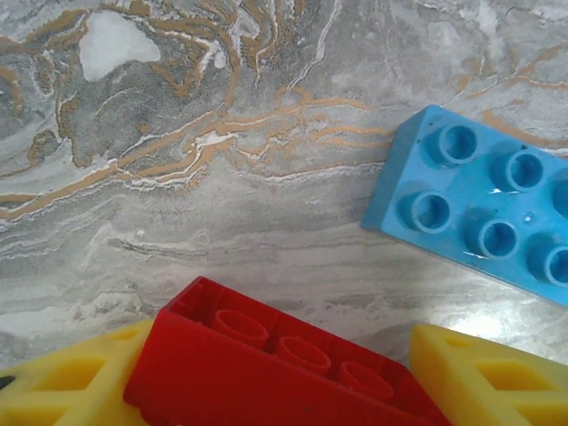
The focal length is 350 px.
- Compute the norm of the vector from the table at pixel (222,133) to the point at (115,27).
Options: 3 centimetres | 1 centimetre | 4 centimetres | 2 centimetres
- 4 centimetres
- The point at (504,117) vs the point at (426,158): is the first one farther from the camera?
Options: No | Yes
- Yes
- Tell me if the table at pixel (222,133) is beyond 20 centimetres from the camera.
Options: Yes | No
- No
